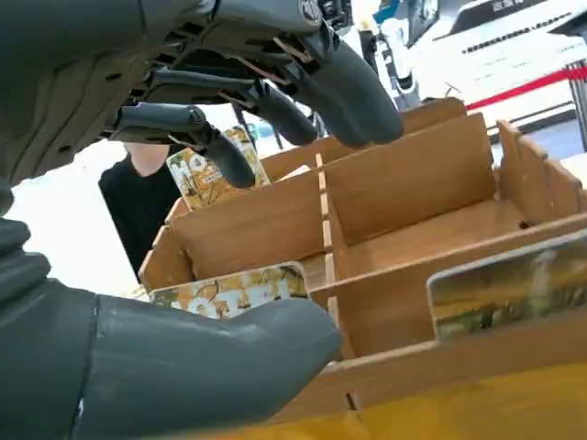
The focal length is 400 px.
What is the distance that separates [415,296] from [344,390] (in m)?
0.049

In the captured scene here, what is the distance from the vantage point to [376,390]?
12.9 centimetres

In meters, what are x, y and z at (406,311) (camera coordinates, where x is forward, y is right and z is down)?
(0.158, 0.045, 0.036)

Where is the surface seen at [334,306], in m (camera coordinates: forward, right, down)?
(0.149, 0.015, 0.033)

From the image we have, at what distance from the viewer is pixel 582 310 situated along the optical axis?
0.384 feet

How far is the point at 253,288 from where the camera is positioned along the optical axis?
0.425 ft

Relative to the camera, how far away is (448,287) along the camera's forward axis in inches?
3.98

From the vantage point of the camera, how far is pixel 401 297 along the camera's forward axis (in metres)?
0.156

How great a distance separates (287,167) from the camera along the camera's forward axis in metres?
0.275

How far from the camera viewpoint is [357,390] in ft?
0.424

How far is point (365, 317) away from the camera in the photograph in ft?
0.517

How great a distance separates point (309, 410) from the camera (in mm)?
134

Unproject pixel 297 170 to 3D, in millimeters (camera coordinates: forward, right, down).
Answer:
(252, 3, -31)
